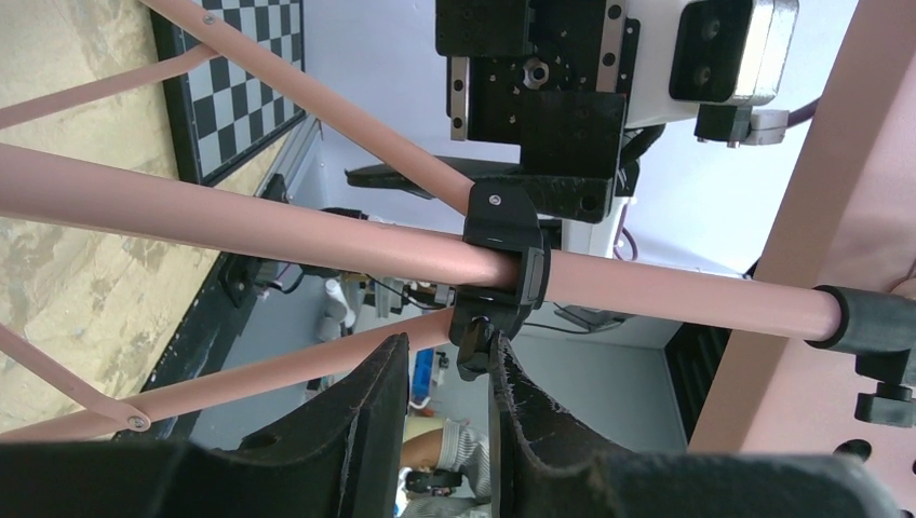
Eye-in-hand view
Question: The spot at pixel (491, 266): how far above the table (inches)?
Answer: Approximately 11.0 inches

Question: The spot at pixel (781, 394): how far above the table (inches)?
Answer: Approximately 17.3 inches

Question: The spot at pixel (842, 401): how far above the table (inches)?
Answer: Approximately 18.4 inches

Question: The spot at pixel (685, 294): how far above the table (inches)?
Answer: Approximately 13.8 inches

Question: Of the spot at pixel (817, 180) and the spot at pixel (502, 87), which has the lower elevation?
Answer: The spot at pixel (502, 87)

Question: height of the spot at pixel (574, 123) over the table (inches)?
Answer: Approximately 12.3 inches

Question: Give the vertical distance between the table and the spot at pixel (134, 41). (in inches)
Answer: Approximately 0.0 inches

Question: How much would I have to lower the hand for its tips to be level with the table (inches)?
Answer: Approximately 10.5 inches

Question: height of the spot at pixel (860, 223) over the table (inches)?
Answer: Approximately 17.1 inches

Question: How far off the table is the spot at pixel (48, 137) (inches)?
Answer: Approximately 0.0 inches

